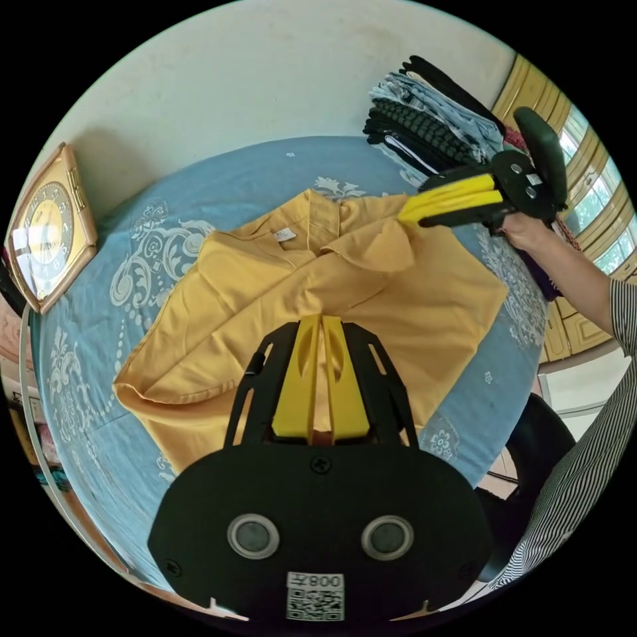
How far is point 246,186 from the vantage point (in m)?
0.411

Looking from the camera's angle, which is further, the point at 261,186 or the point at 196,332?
the point at 261,186

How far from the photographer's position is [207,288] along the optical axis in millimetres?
288

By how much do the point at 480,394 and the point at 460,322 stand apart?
0.187 meters

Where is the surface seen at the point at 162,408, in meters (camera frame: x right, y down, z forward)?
(-0.261, 0.139, 0.221)

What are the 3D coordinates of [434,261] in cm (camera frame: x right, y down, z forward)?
(28.5, -15.6, 39.6)

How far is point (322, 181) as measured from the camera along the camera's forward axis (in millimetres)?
456

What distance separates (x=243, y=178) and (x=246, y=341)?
487mm

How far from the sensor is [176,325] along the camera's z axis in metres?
0.272

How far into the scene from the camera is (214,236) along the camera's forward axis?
0.910 feet

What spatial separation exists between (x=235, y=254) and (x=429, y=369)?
0.409m

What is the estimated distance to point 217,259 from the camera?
0.276m

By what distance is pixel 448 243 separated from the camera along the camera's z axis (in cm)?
41.9

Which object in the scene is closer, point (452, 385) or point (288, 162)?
point (452, 385)

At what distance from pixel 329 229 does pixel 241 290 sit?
0.716 feet

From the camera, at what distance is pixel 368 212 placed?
41.4 cm

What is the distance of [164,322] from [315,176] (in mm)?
555

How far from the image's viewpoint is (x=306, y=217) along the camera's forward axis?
0.372 metres

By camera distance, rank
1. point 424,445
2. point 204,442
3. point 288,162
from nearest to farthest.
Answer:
point 204,442 → point 424,445 → point 288,162

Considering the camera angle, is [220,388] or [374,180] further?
[374,180]

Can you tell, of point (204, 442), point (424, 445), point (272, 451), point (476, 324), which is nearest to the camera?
point (272, 451)

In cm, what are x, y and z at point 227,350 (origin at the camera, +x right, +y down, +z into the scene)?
(-14.9, 4.3, 27.5)

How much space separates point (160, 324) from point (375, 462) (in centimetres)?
38.6
